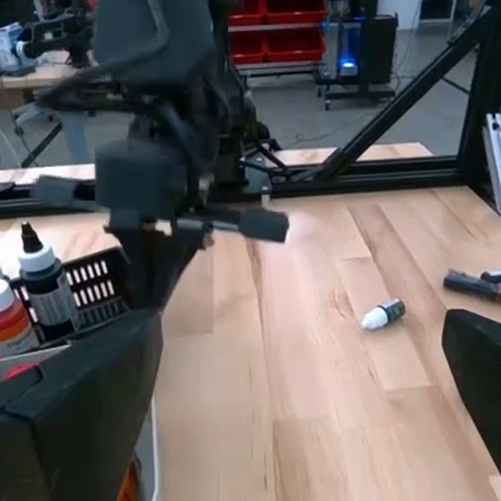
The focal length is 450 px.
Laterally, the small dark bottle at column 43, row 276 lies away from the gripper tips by 7.6 in left.
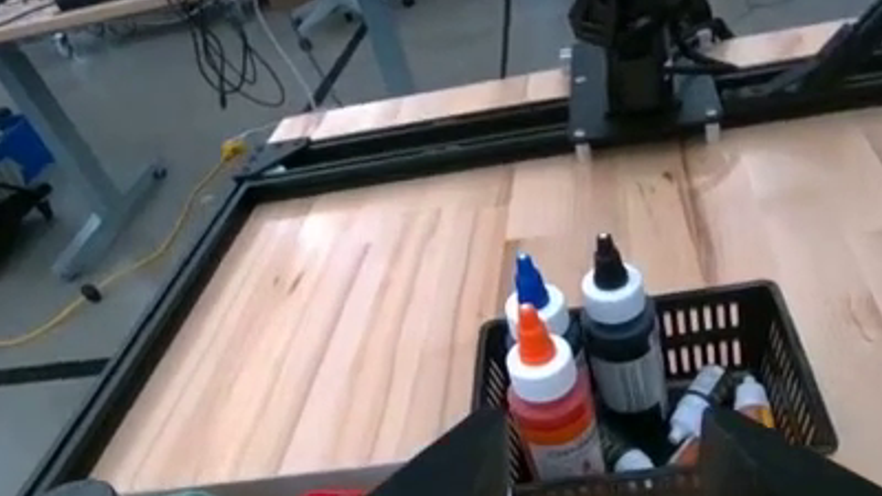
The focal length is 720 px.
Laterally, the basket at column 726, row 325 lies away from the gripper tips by 3.2 in right.
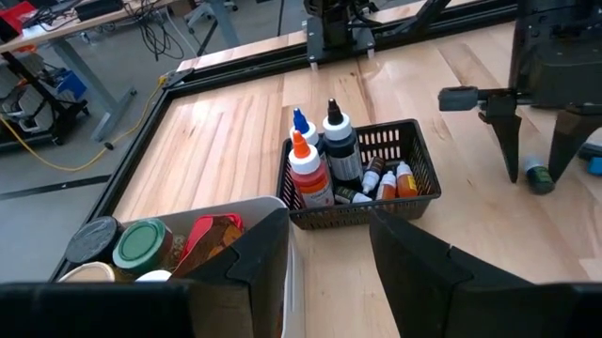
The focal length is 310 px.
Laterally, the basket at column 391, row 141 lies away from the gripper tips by 3.6 in right.
